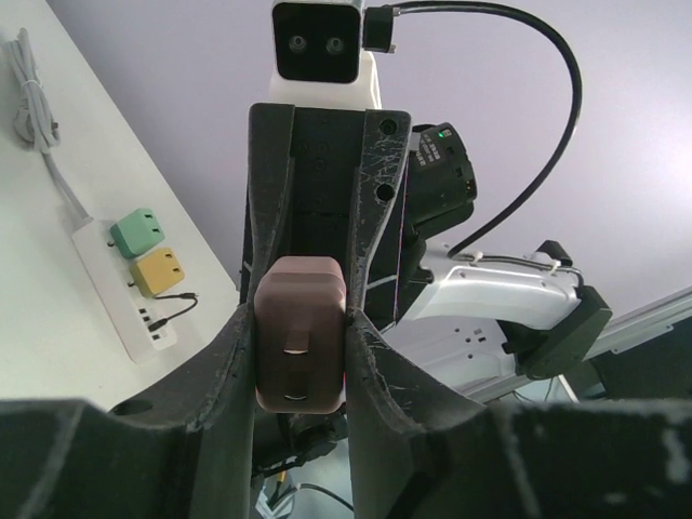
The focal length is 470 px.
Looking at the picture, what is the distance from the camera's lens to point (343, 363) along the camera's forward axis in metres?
0.135

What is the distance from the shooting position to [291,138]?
21.3 centimetres

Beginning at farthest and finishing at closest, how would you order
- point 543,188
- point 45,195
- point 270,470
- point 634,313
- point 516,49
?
point 634,313 > point 543,188 > point 516,49 > point 270,470 > point 45,195

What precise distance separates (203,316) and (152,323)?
0.536 feet

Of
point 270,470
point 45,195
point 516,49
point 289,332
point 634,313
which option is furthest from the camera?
point 634,313

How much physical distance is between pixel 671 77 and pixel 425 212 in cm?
64.7

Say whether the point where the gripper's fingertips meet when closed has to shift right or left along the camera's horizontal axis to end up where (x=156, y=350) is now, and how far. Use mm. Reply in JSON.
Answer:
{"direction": "left", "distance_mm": 187}

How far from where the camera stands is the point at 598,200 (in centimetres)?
78.4

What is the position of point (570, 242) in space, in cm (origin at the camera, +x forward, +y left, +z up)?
(80.8, -37.2, 2.8)

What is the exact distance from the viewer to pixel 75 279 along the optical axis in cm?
45.4

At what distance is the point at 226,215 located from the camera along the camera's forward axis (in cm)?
80.9

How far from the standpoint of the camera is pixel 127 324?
0.470m

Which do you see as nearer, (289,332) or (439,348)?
(289,332)

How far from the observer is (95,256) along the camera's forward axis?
0.475 metres

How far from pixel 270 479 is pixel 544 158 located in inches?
24.77

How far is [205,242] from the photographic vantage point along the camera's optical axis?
765 mm

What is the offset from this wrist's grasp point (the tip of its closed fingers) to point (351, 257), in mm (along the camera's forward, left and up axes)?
(33, -16, 19)

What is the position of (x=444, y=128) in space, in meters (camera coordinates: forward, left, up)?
(0.313, -0.064, 0.087)

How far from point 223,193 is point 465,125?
0.416 meters

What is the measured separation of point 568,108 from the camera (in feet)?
2.432

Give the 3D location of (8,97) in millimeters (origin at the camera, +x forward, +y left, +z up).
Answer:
(489, 381, 183)

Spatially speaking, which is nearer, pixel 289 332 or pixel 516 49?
pixel 289 332

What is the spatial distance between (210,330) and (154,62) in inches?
17.77

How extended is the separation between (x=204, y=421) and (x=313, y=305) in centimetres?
7.0

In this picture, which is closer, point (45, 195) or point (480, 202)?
point (45, 195)

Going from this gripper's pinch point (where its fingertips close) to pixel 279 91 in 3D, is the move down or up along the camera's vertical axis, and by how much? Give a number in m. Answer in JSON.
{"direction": "up", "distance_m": 0.104}

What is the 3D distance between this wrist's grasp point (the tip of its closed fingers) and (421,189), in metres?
0.172
